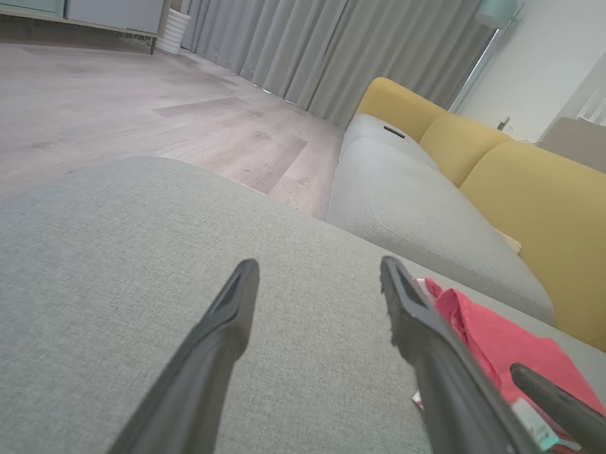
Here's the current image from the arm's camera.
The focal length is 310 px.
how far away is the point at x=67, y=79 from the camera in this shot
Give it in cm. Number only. 146.6
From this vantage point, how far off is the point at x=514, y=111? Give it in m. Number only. 2.053
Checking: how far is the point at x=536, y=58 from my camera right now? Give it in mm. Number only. 2087
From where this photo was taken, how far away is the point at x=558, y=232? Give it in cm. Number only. 87.6
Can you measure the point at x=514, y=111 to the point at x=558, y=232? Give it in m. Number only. 1.585
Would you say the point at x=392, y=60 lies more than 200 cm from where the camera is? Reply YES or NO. YES.
